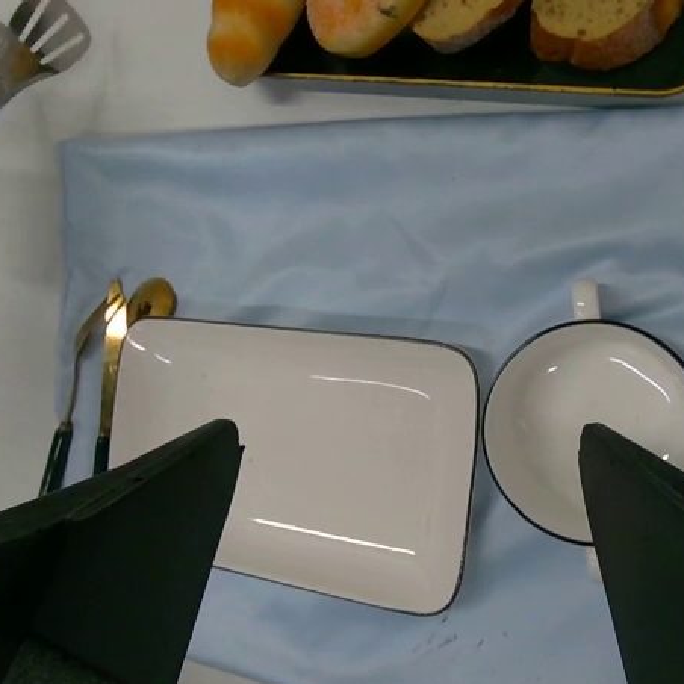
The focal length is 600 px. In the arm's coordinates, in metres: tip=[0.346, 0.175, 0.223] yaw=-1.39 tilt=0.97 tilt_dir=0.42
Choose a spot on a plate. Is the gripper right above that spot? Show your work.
Plate: pixel (357, 424)
Spot straight below the gripper: (528, 413)
Offset right in the picture ≈ -0.104 m
Offset up in the picture ≈ -0.008 m
Picture right, in the arm's axes = (cos(yaw), sin(yaw)) = (cos(-1.39), sin(-1.39)) = (0.180, -0.984)
Picture up, in the arm's axes = (-sin(yaw), cos(yaw)) = (0.984, 0.180)
Move = offset right × picture right + offset up × picture up = -0.104 × (0.180, -0.984) + (-0.008) × (0.984, 0.180) = (-0.027, 0.101) m
New position = tip + move = (0.346, 0.175) + (-0.027, 0.101) = (0.319, 0.276) m
Distance to move = √((-0.027)² + 0.101²) = 0.105 m
Lined up (within 0.02 m)? 0.105 ≥ 0.02, so no
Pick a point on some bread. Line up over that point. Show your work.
Bread: pixel (592, 34)
Spot straight below the gripper: (528, 413)
Offset right in the picture ≈ 0.036 m
Offset up in the picture ≈ 0.198 m
Picture right, in the arm's axes = (cos(yaw), sin(yaw)) = (cos(-1.39), sin(-1.39)) = (0.180, -0.984)
Picture up, in the arm's axes = (-sin(yaw), cos(yaw)) = (0.984, 0.180)
Move = offset right × picture right + offset up × picture up = 0.036 × (0.180, -0.984) + 0.198 × (0.984, 0.180) = (0.201, 0.000) m
New position = tip + move = (0.346, 0.175) + (0.201, 0.000) = (0.547, 0.175) m
Distance to move = √(0.201² + 0.000²) = 0.201 m
Lined up to begin with (within 0.02 m)? 0.201 ≥ 0.02, so no
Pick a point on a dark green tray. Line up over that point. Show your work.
Dark green tray: pixel (501, 61)
Spot straight below the gripper: (528, 413)
Offset right in the picture ≈ -0.016 m
Offset up in the picture ≈ 0.203 m
Picture right, in the arm's axes = (cos(yaw), sin(yaw)) = (cos(-1.39), sin(-1.39)) = (0.180, -0.984)
Picture up, in the arm's axes = (-sin(yaw), cos(yaw)) = (0.984, 0.180)
Move = offset right × picture right + offset up × picture up = -0.016 × (0.180, -0.984) + 0.203 × (0.984, 0.180) = (0.197, 0.052) m
New position = tip + move = (0.346, 0.175) + (0.197, 0.052) = (0.543, 0.227) m
Distance to move = √(0.197² + 0.052²) = 0.204 m
Lined up to begin with (within 0.02 m)? 0.204 ≥ 0.02, so no
